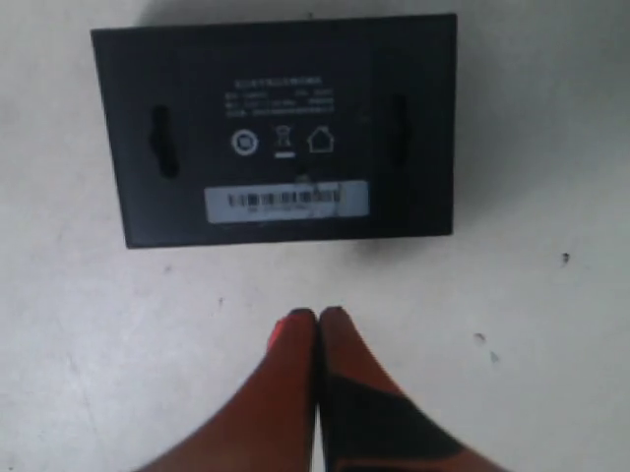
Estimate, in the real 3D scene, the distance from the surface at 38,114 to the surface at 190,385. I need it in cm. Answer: 9.4 centimeters
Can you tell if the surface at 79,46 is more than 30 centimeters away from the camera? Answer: No
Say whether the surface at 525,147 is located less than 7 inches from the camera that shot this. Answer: Yes
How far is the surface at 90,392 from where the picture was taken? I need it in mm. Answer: 161 millimeters
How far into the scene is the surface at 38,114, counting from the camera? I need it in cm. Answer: 13.7 centimeters
